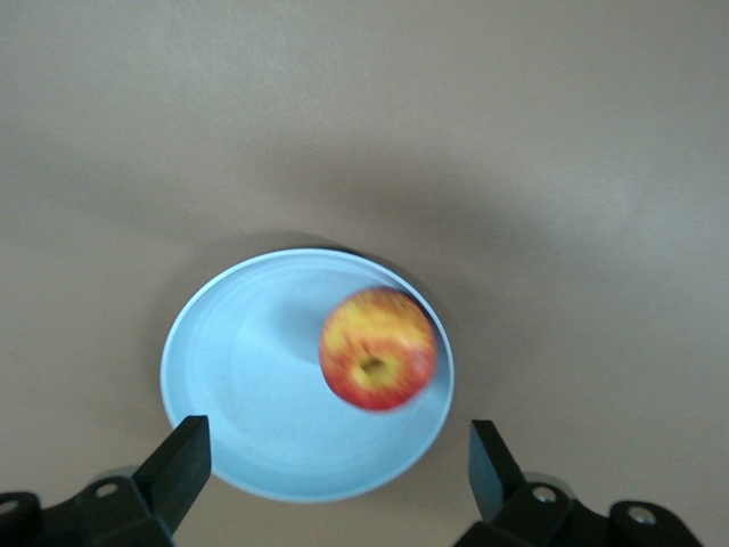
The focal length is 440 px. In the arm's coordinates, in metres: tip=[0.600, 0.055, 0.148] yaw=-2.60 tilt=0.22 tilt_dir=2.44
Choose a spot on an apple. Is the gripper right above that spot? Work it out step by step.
Apple: at (378, 353)
Where the gripper would land: (337, 334)
Offset right in the picture ≈ 0.023 m
Offset up in the picture ≈ -0.009 m
Picture right, in the arm's axes = (cos(yaw), sin(yaw)) = (cos(-2.60), sin(-2.60)) = (-0.857, -0.516)
Picture up, in the arm's axes = (-sin(yaw), cos(yaw)) = (0.516, -0.857)
Move = offset right × picture right + offset up × picture up = 0.023 × (-0.857, -0.516) + (-0.009) × (0.516, -0.857) = (-0.024, -0.004) m
Target = tip + move = (0.600, 0.055) + (-0.024, -0.004) = (0.576, 0.051) m
Length of the move = √((-0.024)² + (-0.004)²) = 0.024 m
Lined up (within 0.02 m)? 0.024 ≥ 0.02, so no
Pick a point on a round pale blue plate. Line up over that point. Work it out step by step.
Round pale blue plate: at (289, 441)
Where the gripper would land: (337, 334)
Offset right in the picture ≈ -0.041 m
Offset up in the picture ≈ -0.112 m
Picture right, in the arm's axes = (cos(yaw), sin(yaw)) = (cos(-2.60), sin(-2.60)) = (-0.857, -0.516)
Picture up, in the arm's axes = (-sin(yaw), cos(yaw)) = (0.516, -0.857)
Move = offset right × picture right + offset up × picture up = -0.041 × (-0.857, -0.516) + (-0.112) × (0.516, -0.857) = (-0.023, 0.117) m
Target = tip + move = (0.600, 0.055) + (-0.023, 0.117) = (0.577, 0.172) m
Length of the move = √((-0.023)² + 0.117²) = 0.119 m
Lined up before moving (within 0.02 m)? 0.119 ≥ 0.02, so no
